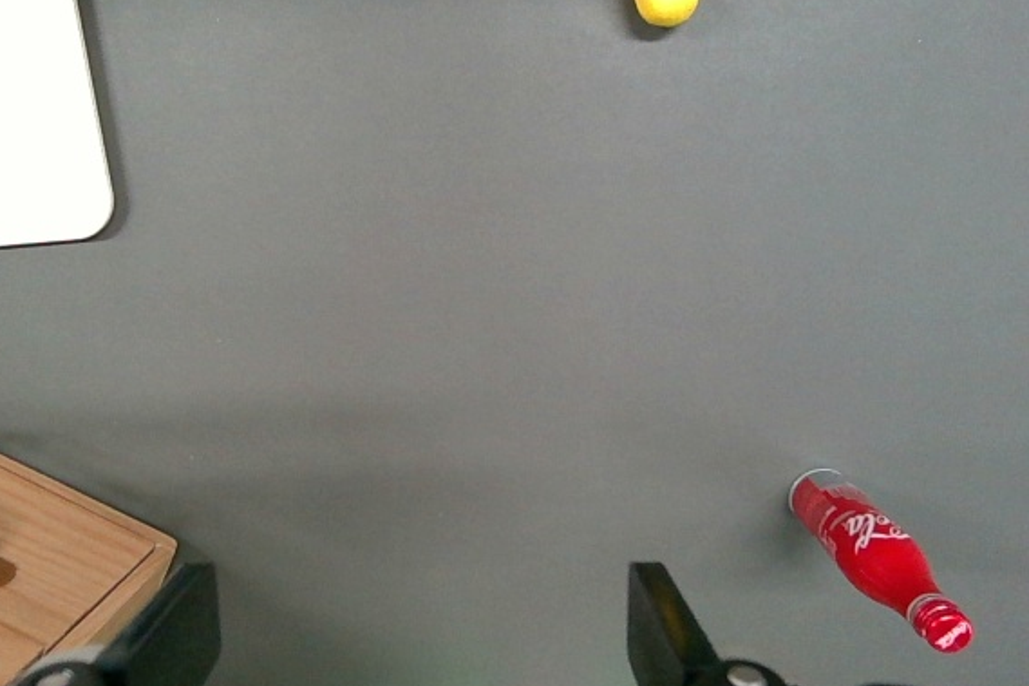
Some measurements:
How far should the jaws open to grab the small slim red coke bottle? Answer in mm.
51
